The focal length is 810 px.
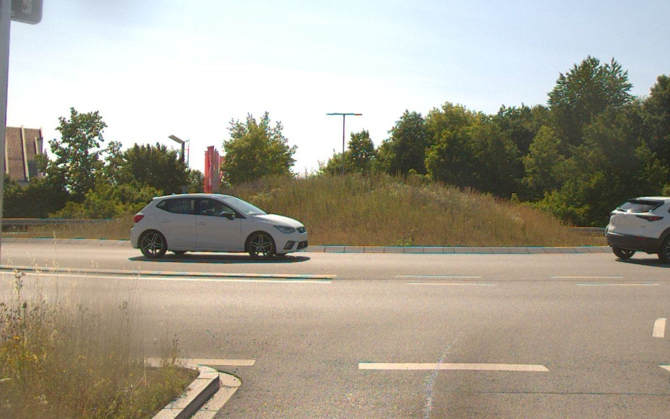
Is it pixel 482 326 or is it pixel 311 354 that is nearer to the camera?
pixel 311 354

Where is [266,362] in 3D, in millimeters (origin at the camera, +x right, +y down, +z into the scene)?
(-579, 1237, 6987)

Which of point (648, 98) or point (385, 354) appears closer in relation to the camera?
point (385, 354)

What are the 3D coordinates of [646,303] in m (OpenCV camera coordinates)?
(4.30, 1.25, 11.02)

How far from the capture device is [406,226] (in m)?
27.3

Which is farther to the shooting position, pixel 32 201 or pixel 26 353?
pixel 32 201

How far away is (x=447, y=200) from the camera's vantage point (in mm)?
29084

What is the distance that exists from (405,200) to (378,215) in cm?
122

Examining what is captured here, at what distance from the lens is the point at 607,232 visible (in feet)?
63.3

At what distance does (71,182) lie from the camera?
216ft

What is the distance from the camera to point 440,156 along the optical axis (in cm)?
7218

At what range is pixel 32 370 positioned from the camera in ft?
16.4

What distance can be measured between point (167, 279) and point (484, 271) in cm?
600

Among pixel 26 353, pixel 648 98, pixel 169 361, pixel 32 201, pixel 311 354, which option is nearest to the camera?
pixel 26 353

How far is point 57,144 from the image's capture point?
6487 centimetres

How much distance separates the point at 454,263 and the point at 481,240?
8.54 metres

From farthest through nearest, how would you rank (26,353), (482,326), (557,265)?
1. (557,265)
2. (482,326)
3. (26,353)

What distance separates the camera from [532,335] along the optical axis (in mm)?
8451

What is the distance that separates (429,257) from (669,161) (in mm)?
53448

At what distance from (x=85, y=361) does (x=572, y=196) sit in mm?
55993

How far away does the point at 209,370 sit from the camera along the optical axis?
6.62 metres

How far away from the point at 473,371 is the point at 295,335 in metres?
2.35

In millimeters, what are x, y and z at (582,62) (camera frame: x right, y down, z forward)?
(22910, -13013, 73522)
